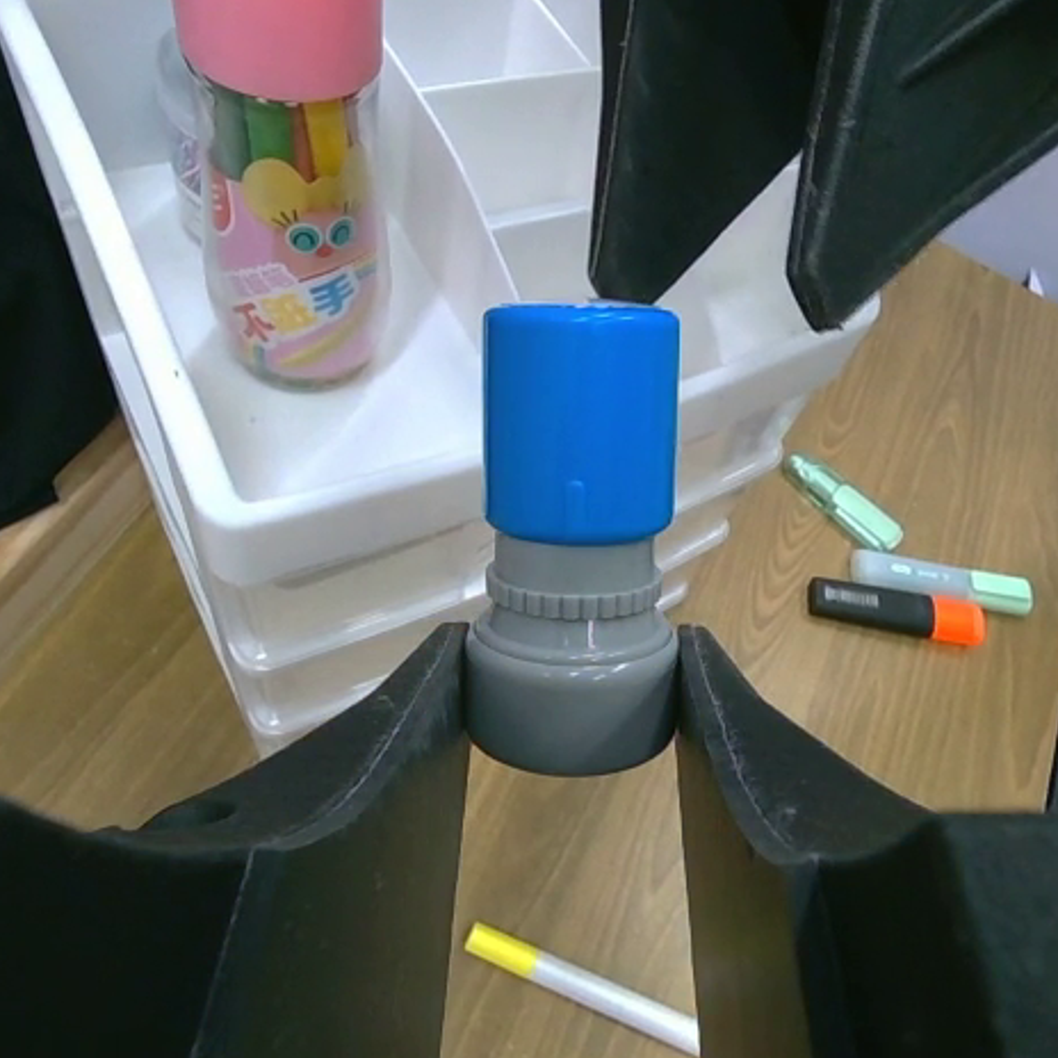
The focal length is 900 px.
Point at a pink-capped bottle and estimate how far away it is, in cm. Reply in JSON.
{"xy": [281, 49], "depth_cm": 17.9}
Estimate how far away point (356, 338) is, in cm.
25.3
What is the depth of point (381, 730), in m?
0.10
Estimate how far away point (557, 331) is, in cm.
11.2
